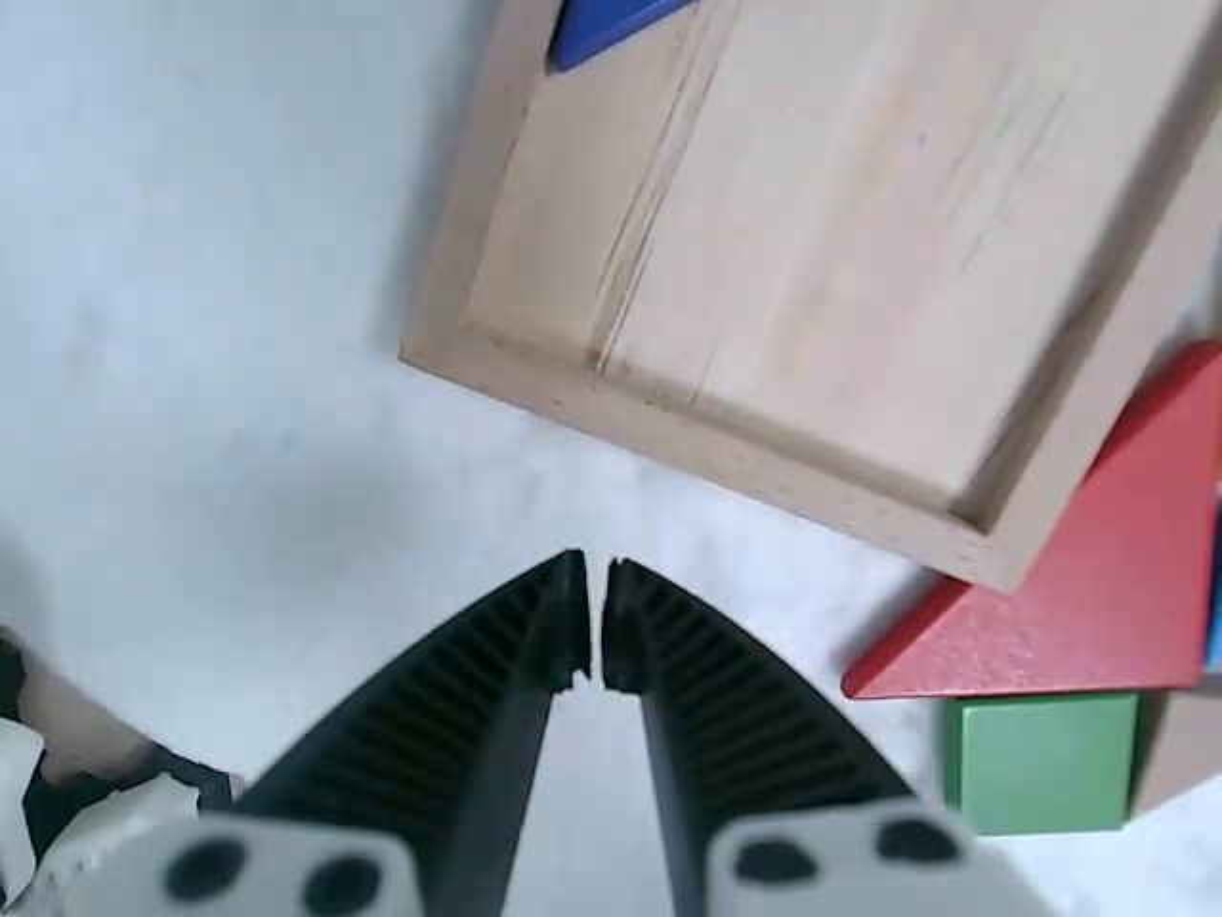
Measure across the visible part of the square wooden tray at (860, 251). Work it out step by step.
Real size ≈ 13.0 cm
Edge pixels: (472, 110), (1180, 315)
Size in the image = √((1180 − 472)² + (315 − 110)²) = 737 px
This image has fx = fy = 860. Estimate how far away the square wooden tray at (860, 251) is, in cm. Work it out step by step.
Distance from the camera = focal length × real size / size in the image = 860 × 13.0 / 737 = 15.2 cm
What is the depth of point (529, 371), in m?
0.161
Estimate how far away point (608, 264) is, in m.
0.158
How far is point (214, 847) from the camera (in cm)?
7.3
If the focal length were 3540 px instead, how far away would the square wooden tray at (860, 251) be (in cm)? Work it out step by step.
Distance from the camera = focal length × real size / size in the image = 3540 × 13.0 / 737 = 62.4 cm
